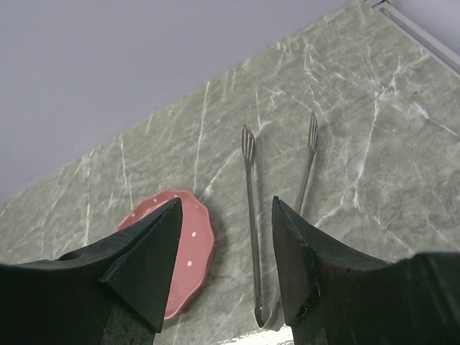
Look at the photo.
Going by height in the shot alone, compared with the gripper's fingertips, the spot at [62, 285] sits lower.
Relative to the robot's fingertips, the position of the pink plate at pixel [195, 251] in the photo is lower.
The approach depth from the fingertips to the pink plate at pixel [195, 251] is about 81 mm.
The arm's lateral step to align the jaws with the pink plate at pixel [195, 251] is 49 mm left.
